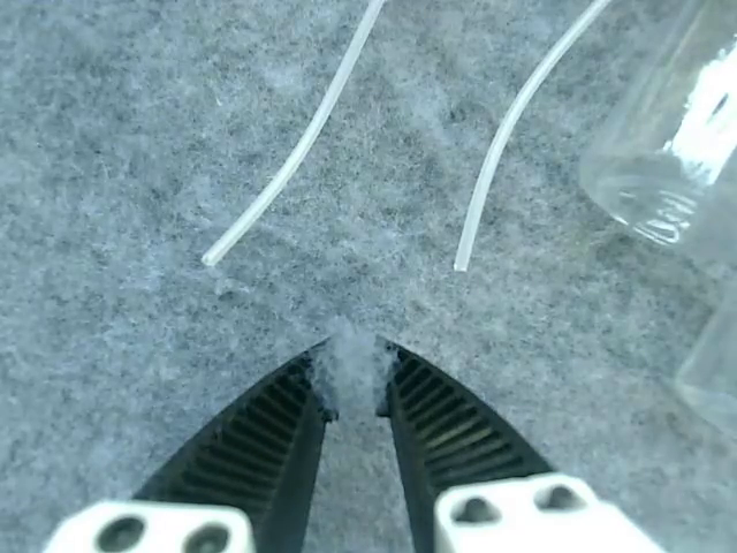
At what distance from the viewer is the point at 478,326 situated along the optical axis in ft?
0.442

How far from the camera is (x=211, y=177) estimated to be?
142mm

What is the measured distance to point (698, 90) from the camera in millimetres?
129

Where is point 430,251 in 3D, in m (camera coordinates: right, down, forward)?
(0.017, -0.006, 0.137)

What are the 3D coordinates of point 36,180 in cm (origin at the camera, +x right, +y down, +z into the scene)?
(-9.2, -2.6, 14.6)

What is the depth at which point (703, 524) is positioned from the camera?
128 millimetres

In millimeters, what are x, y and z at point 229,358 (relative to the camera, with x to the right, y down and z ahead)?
(-37, 22, 138)

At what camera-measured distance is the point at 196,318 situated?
0.457 ft

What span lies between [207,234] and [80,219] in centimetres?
3.6

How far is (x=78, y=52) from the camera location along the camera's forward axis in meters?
0.147

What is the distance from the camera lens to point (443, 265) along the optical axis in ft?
0.447

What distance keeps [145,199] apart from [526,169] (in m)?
0.103

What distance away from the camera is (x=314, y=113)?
0.141m

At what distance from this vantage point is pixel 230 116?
0.142m

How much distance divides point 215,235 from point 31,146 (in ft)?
0.195

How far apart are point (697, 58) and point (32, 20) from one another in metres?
0.180

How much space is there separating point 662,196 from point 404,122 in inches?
2.70

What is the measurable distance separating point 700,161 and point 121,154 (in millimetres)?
151
